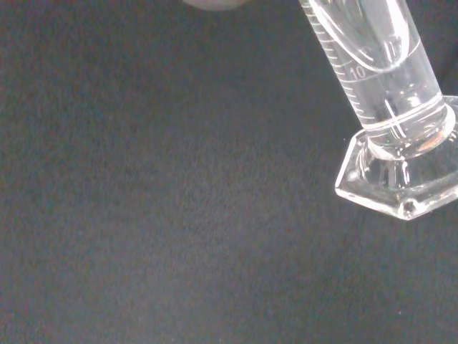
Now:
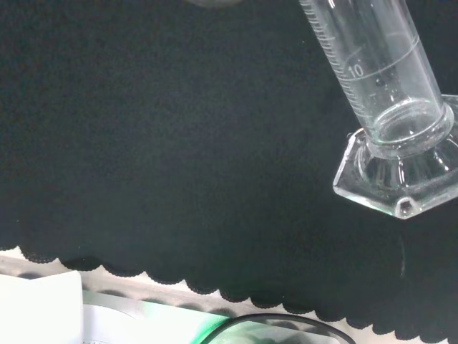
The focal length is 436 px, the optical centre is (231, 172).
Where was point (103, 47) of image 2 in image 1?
[135, 132]
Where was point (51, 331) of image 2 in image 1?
out of view
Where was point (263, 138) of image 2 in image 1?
[295, 241]
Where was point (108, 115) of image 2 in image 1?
[129, 203]
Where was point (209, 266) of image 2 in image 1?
out of view
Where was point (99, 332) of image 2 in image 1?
out of view
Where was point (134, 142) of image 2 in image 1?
[153, 234]
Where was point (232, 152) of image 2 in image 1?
[259, 254]
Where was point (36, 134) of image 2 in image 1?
[50, 218]
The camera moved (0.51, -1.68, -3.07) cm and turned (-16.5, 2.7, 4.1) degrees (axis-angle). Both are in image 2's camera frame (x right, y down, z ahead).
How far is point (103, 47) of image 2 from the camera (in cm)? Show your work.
Same point in image 1: (135, 132)
Lens distortion: small
Without the rotation = (135, 132) rotated by (16.5, -2.7, -4.1) degrees = (98, 5)
Disparity in y = 5 − 47 = -42 px
Pixels from centre = 5 − 172 = -167 px
Depth = (focal length × move down − pixels from centre × move ahead) ÷ disparity = (436 × (-1.68) − (-167) × (-3.07)) ÷ (-42) = (-732.48 − 512.69) ÷ (-42) = -1245.17 ÷ (-42) = 29.6 cm
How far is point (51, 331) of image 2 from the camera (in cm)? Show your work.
Same point in image 1: out of view, so can't triangulate
Estimated depth ≈ 36.3 cm
